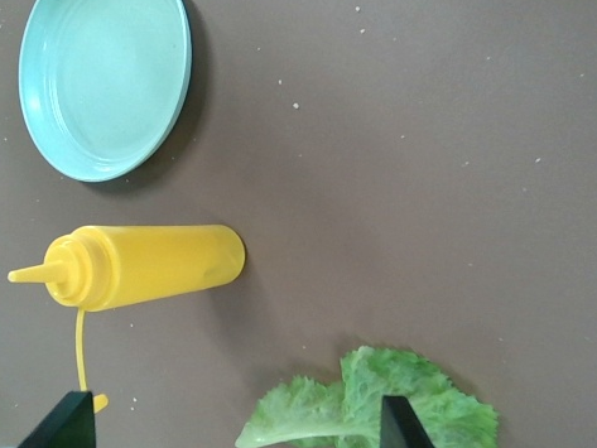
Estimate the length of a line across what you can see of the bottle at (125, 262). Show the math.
Physical size ≈ 4.5 cm
Edges: (125, 226), (126, 304)
Size in pixels = √((126 − 125)² + (304 − 226)²) = 78 px
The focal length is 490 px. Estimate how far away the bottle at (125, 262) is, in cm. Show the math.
Depth = focal length × physical size ÷ size in pixels = 490 × 4.5 ÷ 78 = 28.3 cm
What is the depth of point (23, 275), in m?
0.248
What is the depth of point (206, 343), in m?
0.402
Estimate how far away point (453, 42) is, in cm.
29.9
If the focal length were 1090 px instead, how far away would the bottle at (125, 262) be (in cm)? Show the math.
Depth = focal length × physical size ÷ size in pixels = 1090 × 4.5 ÷ 78 = 62.9 cm
